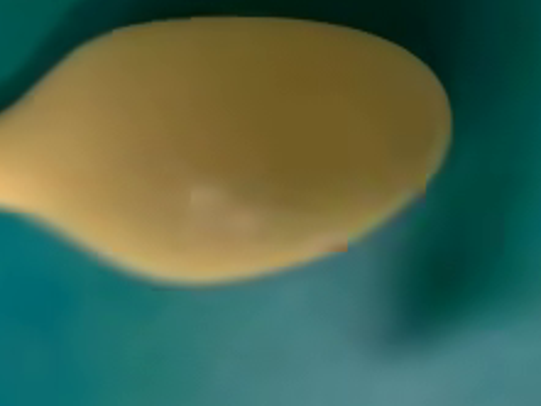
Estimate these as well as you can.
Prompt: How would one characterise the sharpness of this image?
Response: The image is soft and lacks fine detail, with a blurred background.

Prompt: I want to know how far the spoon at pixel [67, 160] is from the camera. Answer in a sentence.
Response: That's 10.6 cm.

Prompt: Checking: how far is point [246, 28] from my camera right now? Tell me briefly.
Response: About 10.1 cm from the camera.

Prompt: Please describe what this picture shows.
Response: The picture shows a close view of a smooth, yellowish-tan object resembling the head of a spoon, with its narrower end reaching the left edge, against a blurred teal background.

